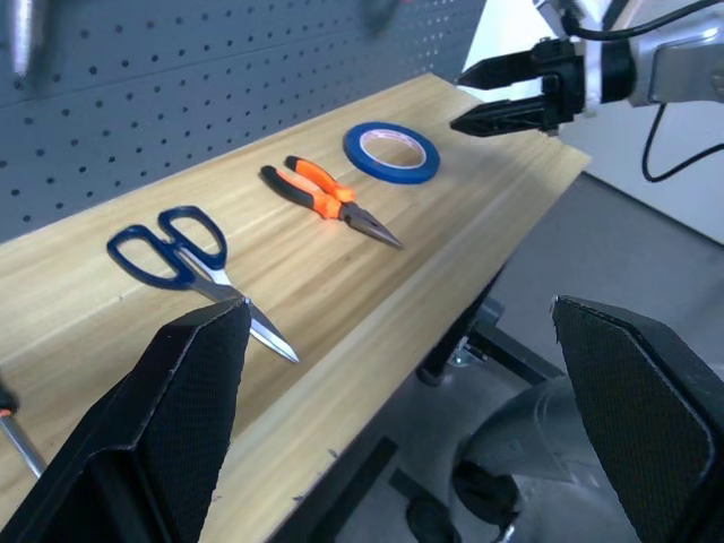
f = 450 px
For the point at (46,82) and the point at (139,514), which is farther from the camera?
Answer: The point at (46,82) is farther.
How far does the camera sit from the point at (263,250)? Roughly is fine.
Answer: 15 inches, roughly.
Estimate the camera's range to the point at (50,247). Roughly is fine.
Answer: 13 inches, roughly.
What's the camera's distance to the point at (508,239)? Roughly is fine.
Answer: I'd estimate 18 inches.
For this photo, is the point at (428,292) or the point at (630,454) closer to the camera?
Answer: The point at (630,454) is closer to the camera.
